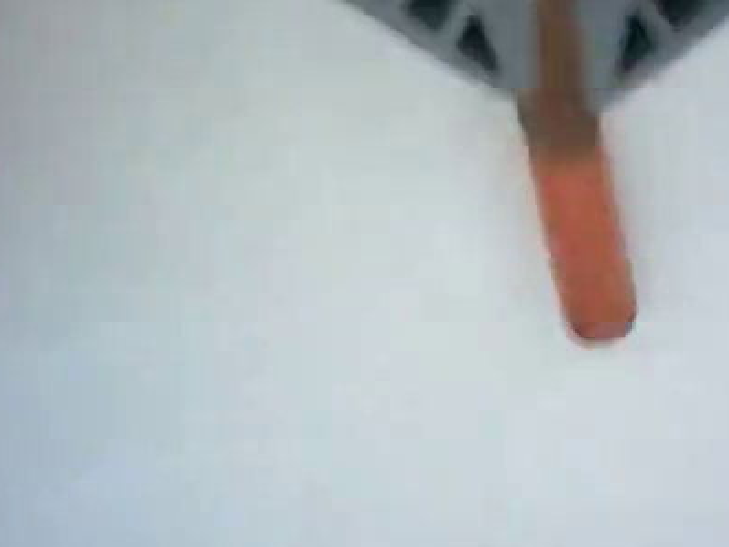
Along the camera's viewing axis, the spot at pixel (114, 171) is 22.2 cm out.
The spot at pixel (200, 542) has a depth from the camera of 18.1 cm.
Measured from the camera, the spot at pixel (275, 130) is 23.3 cm away.
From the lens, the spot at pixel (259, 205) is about 22.2 cm away.
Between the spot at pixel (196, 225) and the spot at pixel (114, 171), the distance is 2.9 cm.
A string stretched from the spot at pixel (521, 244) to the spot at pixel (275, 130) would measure 7.4 cm.
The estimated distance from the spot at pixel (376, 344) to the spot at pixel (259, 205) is 5.0 cm.
